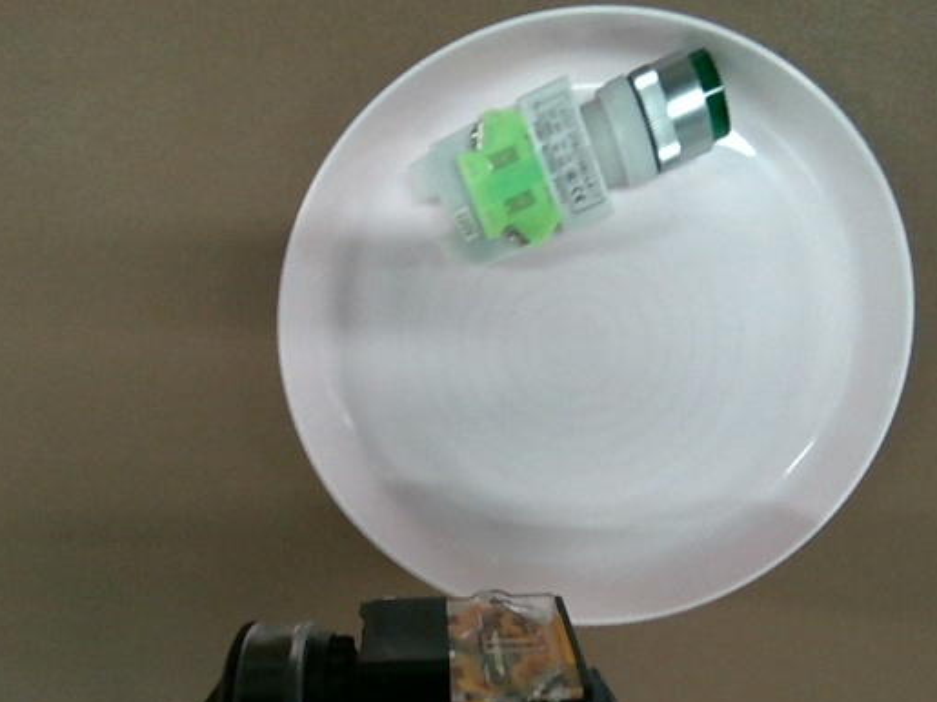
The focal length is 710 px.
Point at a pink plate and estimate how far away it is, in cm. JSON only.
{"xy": [603, 457], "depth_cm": 23.5}
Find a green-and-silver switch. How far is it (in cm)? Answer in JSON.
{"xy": [574, 157], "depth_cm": 18.0}
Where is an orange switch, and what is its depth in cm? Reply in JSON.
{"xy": [503, 664], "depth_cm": 13.0}
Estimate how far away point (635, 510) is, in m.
0.24
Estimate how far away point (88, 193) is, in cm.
23.4
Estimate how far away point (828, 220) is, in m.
0.20
